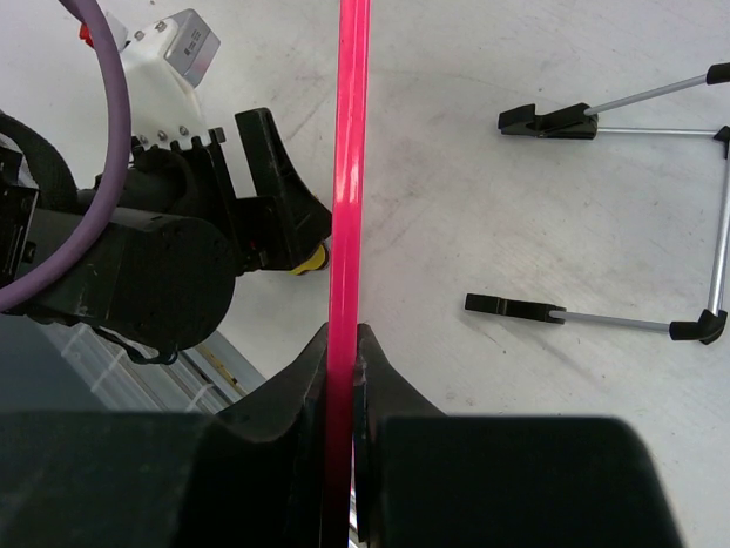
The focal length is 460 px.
The surface at (x=345, y=166) has a depth from the camera of 97 mm.
The surface at (x=695, y=377) has a depth from the camera of 323 mm.
The surface at (x=207, y=261) has a depth from the camera of 195 mm.
The surface at (x=421, y=241) has a depth from the camera of 388 mm.
The surface at (x=244, y=60) has a depth from the camera of 458 mm.
The surface at (x=295, y=457) has a depth from the camera of 75 mm.
In camera coordinates, the surface at (x=284, y=527) has a depth of 68 mm.
